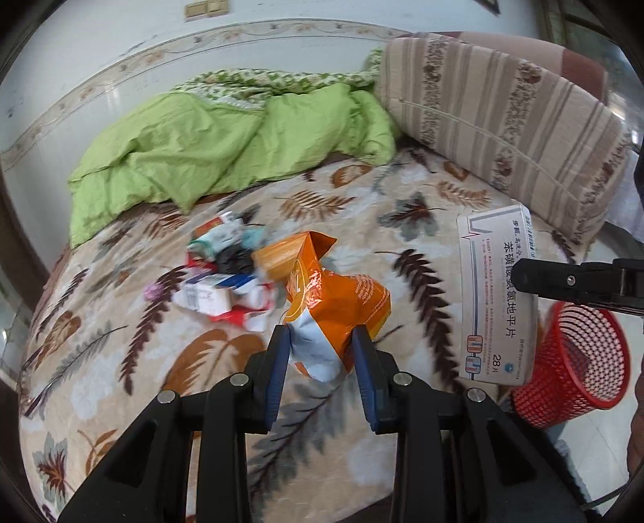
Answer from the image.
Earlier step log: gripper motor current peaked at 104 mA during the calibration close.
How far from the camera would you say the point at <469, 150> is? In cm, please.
52.0

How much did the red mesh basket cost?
Can't tell from the photo.

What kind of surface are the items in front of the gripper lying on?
They're on a bed covered with a leaf-patterned sheet.

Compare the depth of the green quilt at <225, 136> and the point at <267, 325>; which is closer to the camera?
point at <267, 325>

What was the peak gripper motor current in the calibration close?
It peaked at 104 mA.

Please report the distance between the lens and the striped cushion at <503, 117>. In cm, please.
37.2

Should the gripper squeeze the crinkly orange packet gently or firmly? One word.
Gently

